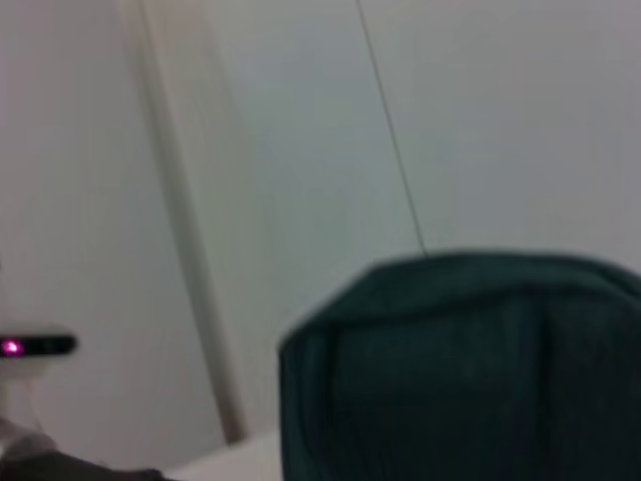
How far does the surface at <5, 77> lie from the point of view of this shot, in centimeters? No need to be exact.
133 centimeters
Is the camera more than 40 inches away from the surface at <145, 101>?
Yes
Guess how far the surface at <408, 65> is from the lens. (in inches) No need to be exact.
28 inches
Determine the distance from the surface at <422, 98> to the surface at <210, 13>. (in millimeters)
508 millimeters
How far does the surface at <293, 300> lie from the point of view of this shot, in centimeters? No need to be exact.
102 centimeters
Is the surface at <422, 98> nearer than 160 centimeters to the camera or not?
Yes
